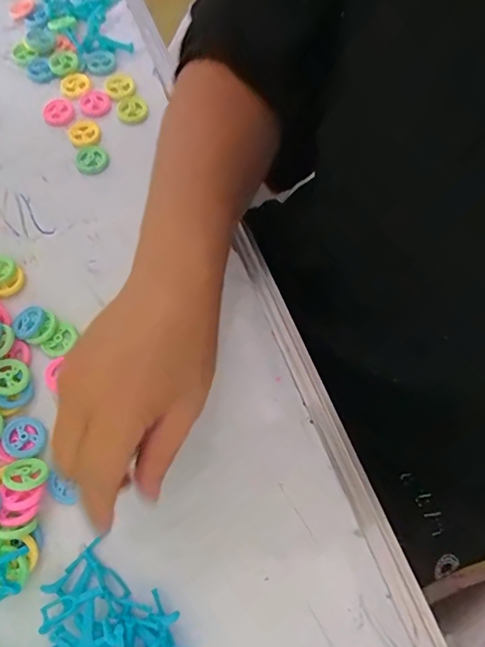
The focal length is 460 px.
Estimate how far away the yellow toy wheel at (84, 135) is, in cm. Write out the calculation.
Edge pixels: (67, 133), (101, 133)
True size ≈ 3.2 cm
Apparent size = 101 − 67 = 34 px
Distance from the camera = focal length × true size ÷ apparent size = 460 × 3.2 ÷ 34 = 43.3 cm
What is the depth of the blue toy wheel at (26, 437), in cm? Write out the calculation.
Edge pixels: (1, 438), (47, 438)
True size ≈ 3.3 cm
Apparent size = 47 − 1 = 46 px
Distance from the camera = focal length × true size ÷ apparent size = 460 × 3.3 ÷ 46 = 33.0 cm
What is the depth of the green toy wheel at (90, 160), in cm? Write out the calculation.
Edge pixels: (75, 160), (109, 160)
True size ≈ 3.2 cm
Apparent size = 109 − 75 = 34 px
Distance from the camera = focal length × true size ÷ apparent size = 460 × 3.2 ÷ 34 = 43.3 cm
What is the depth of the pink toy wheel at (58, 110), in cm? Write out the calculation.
Edge pixels: (42, 112), (75, 112)
True size ≈ 3.2 cm
Apparent size = 75 − 42 = 33 px
Distance from the camera = focal length × true size ÷ apparent size = 460 × 3.2 ÷ 33 = 44.6 cm
